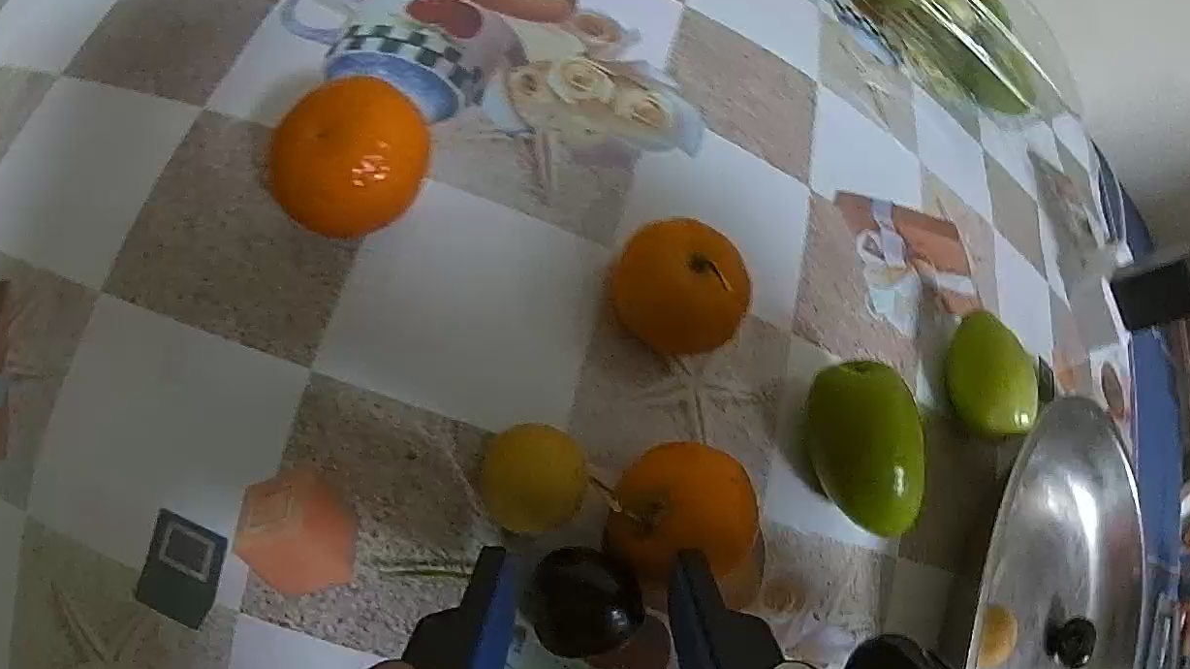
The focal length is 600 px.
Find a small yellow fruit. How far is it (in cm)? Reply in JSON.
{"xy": [533, 476], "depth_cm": 13.0}
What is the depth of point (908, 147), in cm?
23.4
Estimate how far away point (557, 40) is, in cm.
17.3
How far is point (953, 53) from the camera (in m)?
0.261
